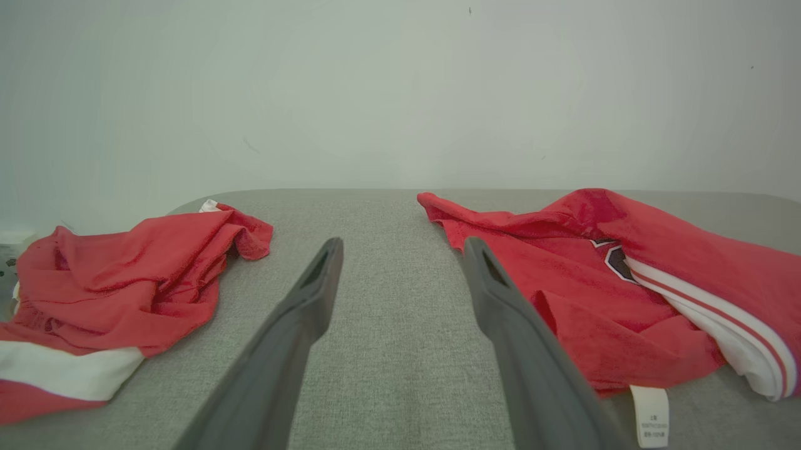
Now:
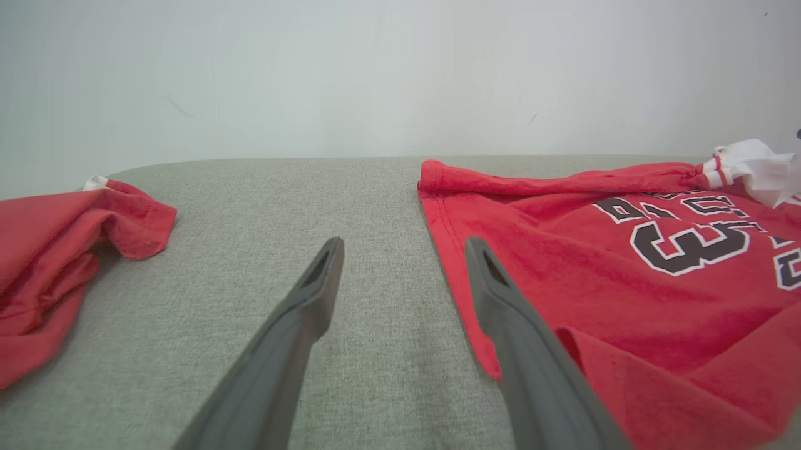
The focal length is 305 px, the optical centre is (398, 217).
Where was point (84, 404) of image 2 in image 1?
[238, 346]
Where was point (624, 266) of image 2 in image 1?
[600, 275]
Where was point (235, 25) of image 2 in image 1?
[301, 84]
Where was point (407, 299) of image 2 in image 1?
[442, 291]
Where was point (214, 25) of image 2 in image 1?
[285, 83]
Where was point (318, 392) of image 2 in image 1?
[388, 342]
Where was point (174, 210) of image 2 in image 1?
[271, 227]
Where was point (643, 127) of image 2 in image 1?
[646, 165]
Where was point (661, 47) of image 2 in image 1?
[657, 98]
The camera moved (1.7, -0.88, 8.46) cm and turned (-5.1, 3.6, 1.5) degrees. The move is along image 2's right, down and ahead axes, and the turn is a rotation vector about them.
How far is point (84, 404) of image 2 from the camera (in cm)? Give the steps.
Same point in image 1: (238, 346)
Lens distortion: too large to triangulate
Depth by eye ≈ 12.5 cm
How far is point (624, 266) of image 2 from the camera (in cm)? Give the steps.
Same point in image 1: (600, 275)
Lens distortion: small
Corrected for the turn = (600, 275) rotated by (5.1, -3.6, -1.5) degrees = (572, 241)
Shift in x = 572 - 624 = -52 px
Pixels from centre = 572 - 398 = 174 px
Depth = (focal length × move right - pixels from centre × move ahead) / shift = (305 × 1.7 - 174 × 8.46) / (-52) = (518.5 - 1472.04) / (-52) = -953.54 / (-52) = 18.3 cm
